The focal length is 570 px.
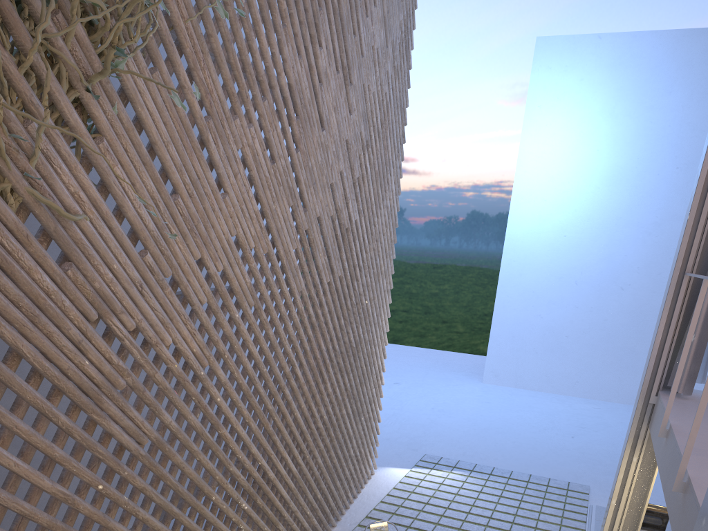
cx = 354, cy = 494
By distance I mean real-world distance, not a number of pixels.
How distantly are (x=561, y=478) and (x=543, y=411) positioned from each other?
8.22 feet

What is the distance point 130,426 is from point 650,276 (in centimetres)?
802

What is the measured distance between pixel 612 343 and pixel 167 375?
7707 mm

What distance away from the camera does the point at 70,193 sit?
1340mm

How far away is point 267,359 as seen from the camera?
101 inches

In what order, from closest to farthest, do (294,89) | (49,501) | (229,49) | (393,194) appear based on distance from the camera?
(49,501)
(229,49)
(294,89)
(393,194)

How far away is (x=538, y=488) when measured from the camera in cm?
508

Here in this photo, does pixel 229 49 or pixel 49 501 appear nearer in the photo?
pixel 49 501

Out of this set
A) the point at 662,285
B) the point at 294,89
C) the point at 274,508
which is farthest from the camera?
the point at 662,285

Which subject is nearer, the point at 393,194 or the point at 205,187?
the point at 205,187

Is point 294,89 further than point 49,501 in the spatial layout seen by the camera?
Yes

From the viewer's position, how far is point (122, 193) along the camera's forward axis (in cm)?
148

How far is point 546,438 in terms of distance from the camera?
6503 mm

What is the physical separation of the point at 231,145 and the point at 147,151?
0.49 metres

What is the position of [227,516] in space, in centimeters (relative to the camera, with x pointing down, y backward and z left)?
(9, -246, 54)

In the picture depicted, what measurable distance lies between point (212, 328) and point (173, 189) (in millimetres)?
454

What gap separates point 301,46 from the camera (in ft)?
7.63

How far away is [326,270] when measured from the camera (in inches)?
120

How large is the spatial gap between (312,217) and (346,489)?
2.04m

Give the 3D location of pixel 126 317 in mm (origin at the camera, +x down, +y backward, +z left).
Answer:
(-491, -1581, 633)

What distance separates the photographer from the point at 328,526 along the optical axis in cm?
396

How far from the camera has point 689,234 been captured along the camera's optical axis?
2.28 metres

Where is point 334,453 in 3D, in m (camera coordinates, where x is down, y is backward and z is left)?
(-0.27, -3.82, 0.13)
